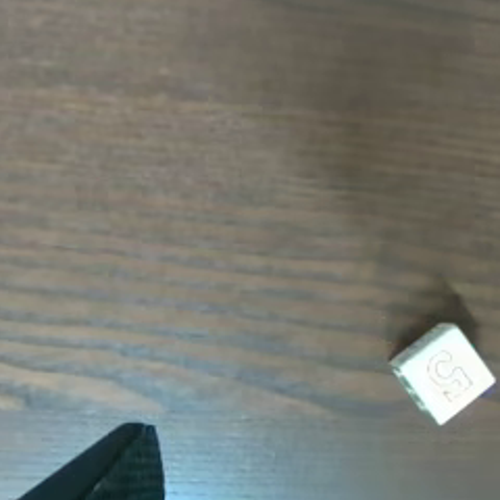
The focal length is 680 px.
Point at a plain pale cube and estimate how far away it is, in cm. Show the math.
Position in the image: (440, 371)
Opposite edges: (419, 341), (467, 405)
Span in pixels = sqrt((467 - 419)^2 + (405 - 341)^2) = 80 px
Actual span: about 3.3 cm
Distance = focal length * actual span / span in pixels = 680 * 3.3 / 80 = 28.1 cm
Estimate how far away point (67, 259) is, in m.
0.301
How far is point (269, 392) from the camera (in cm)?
30.2
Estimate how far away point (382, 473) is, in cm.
30.2
